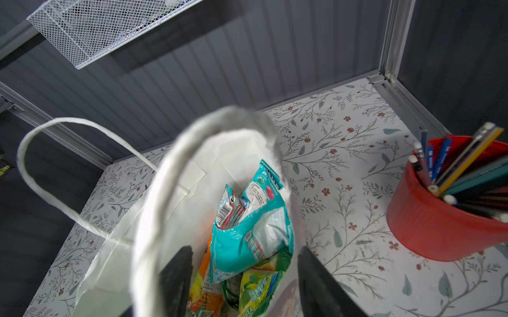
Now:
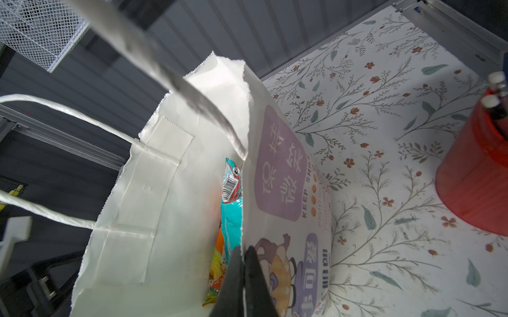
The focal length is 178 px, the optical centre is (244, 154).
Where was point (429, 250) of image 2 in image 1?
[378, 266]
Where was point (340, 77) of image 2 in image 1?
[325, 123]
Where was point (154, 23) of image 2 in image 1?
[179, 48]
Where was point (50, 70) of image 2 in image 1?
[78, 67]
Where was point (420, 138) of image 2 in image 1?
[378, 180]
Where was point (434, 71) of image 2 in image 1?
[391, 132]
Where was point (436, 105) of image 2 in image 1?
[391, 157]
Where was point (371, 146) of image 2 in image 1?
[343, 180]
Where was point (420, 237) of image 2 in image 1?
[373, 256]
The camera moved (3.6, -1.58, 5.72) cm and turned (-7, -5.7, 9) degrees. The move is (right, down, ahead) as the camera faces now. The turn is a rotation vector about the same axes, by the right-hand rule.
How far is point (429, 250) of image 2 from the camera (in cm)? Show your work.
In image 1: (378, 266)
Lens distortion: small, but non-square pixels can throw off triangulation
Estimated depth ≈ 22.6 cm
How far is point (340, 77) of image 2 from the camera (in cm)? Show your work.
In image 1: (325, 123)
Lens distortion: small
Corrected for the turn = (325, 123) rotated by (7, 5.7, -9) degrees = (342, 83)
Disparity in y = 83 − 77 = 6 px, too small to triangulate
Estimated depth ≈ 40.2 cm
